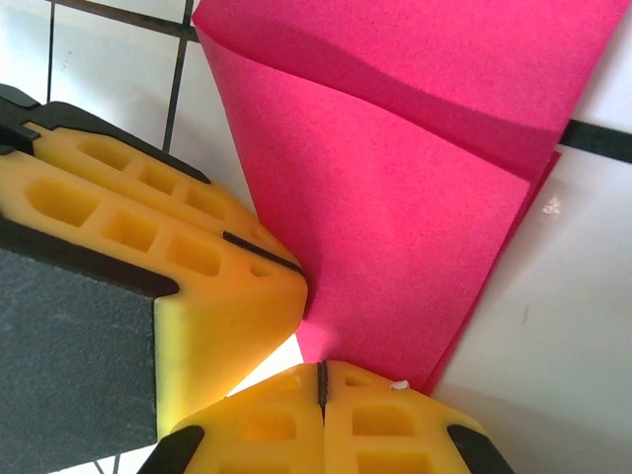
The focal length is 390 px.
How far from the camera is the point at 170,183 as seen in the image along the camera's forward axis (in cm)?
9.3

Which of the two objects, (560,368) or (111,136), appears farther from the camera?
(111,136)

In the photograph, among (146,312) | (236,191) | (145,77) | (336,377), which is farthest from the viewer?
(145,77)

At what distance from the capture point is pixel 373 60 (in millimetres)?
77

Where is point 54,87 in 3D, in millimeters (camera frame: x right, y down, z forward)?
(-119, -70, 176)

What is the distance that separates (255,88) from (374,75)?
1.26 inches

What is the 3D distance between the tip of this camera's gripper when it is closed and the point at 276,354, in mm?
18

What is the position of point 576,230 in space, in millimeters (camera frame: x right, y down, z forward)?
(42, -2, 62)

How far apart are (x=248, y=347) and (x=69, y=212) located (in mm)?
42

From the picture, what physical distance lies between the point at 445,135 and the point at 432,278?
1.06 inches

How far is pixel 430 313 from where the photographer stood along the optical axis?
0.077 m

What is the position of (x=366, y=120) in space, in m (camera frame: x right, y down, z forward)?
(0.010, -0.024, 0.079)

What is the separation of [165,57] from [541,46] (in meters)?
0.107

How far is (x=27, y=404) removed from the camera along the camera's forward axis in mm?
64

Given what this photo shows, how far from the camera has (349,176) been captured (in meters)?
0.083

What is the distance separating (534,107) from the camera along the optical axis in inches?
2.42

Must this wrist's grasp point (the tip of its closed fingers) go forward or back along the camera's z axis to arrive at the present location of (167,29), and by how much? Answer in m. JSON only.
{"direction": "forward", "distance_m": 0.027}

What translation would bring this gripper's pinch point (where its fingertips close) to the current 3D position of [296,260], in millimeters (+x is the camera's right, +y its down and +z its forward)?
(-7, -30, 2)

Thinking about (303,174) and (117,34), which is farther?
(117,34)

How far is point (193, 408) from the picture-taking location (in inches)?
2.90

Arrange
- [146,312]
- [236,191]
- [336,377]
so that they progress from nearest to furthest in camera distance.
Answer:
[146,312], [336,377], [236,191]

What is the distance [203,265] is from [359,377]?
0.130 ft

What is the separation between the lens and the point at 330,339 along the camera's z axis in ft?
0.303

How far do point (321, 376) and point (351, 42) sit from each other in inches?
2.73

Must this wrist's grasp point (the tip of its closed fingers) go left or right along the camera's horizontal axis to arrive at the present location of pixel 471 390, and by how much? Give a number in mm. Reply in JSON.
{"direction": "right", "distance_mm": 28}

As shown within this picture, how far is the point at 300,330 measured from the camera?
0.098 m

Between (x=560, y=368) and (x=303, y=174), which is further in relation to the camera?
(x=303, y=174)
